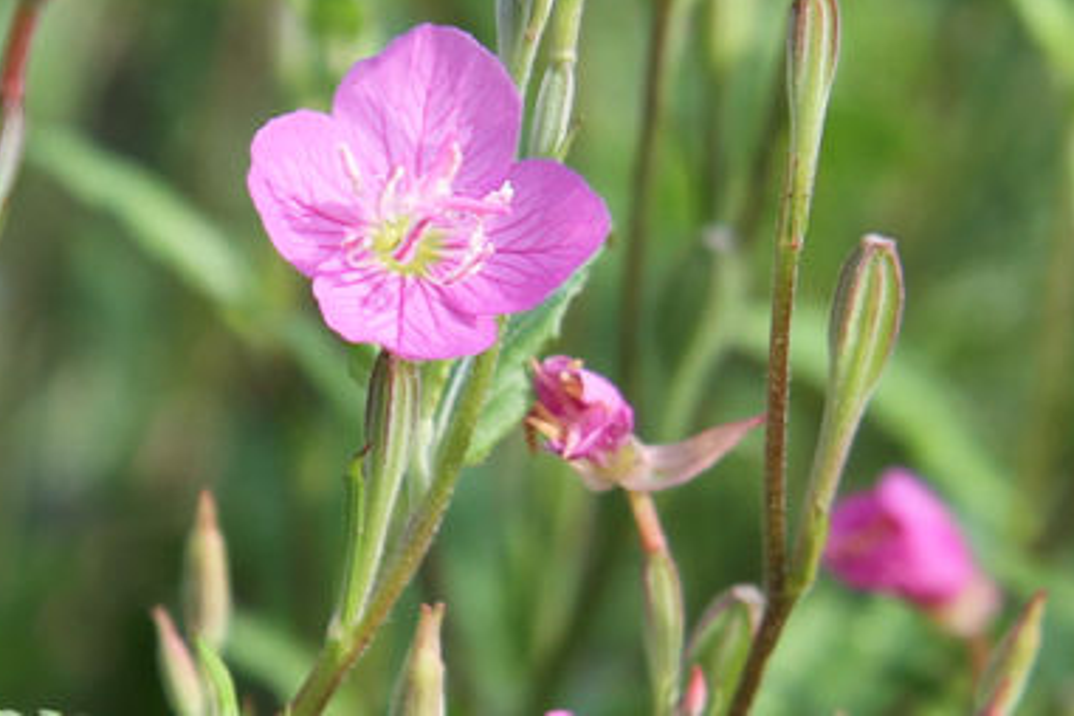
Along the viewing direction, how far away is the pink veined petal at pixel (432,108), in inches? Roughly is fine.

Estimated at 5 inches.

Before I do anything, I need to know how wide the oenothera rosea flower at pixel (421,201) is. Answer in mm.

It's about 14 millimeters across.

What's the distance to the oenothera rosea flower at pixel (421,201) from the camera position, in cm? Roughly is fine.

Its depth is about 13 centimeters.

